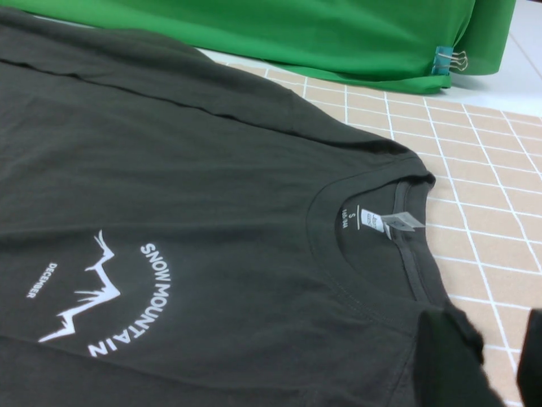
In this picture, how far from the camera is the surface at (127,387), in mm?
About 265 millimetres
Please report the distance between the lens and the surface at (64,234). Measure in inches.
About 13.7 inches
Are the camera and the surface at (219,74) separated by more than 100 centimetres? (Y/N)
N
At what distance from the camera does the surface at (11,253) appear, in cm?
About 33.0 centimetres
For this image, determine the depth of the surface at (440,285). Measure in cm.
About 34.5 centimetres
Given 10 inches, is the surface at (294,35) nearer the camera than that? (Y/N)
N
